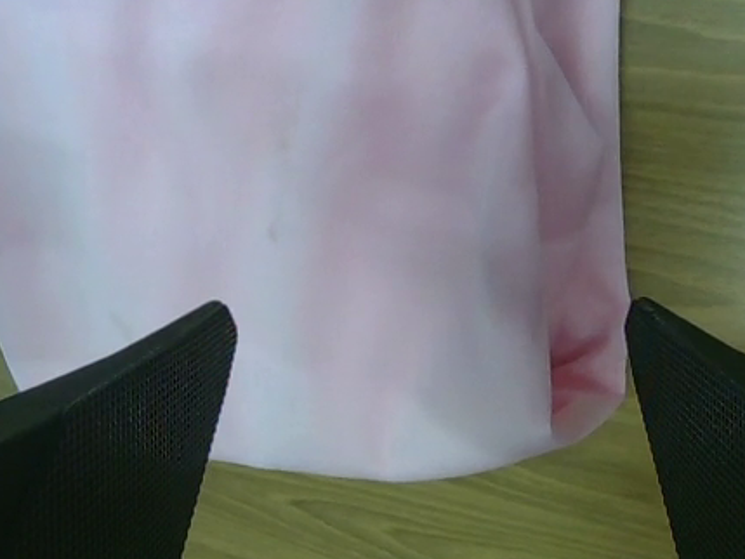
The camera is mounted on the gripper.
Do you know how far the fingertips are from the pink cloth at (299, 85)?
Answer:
8.5cm
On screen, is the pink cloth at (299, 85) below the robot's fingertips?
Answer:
no
